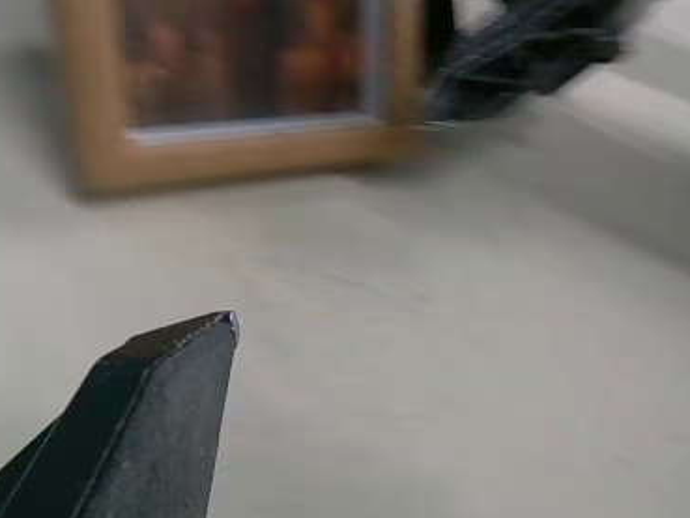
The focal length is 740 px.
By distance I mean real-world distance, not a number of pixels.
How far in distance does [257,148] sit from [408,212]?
5.5 centimetres

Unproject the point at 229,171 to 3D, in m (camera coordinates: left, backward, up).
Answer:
(0.037, -0.246, 0.028)

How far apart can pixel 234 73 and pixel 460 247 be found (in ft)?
0.300

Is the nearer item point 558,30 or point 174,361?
point 174,361

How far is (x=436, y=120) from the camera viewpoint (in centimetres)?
26.5

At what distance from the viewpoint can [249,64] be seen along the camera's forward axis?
24.2 centimetres

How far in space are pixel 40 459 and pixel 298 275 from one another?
15.9 cm

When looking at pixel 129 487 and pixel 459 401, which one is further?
pixel 459 401

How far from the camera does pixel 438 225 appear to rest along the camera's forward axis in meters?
0.254

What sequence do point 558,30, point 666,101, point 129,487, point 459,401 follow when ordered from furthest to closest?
point 666,101, point 558,30, point 459,401, point 129,487

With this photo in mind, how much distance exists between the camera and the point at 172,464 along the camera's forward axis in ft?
0.267

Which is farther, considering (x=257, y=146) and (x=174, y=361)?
(x=257, y=146)

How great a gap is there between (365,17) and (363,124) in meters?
0.035

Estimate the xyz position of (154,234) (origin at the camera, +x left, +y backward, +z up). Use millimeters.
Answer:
(56, -228, 7)

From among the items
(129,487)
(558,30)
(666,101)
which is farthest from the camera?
(666,101)

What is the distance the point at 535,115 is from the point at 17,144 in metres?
0.200

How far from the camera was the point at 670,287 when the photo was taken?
0.821 feet

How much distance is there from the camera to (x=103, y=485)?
0.065 meters

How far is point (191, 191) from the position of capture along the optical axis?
0.245 m

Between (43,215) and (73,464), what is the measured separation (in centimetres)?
17.4

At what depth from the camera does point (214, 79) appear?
0.238 meters

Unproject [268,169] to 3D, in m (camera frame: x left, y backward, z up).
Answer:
(0.025, -0.251, 0.030)

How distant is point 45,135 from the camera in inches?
9.84
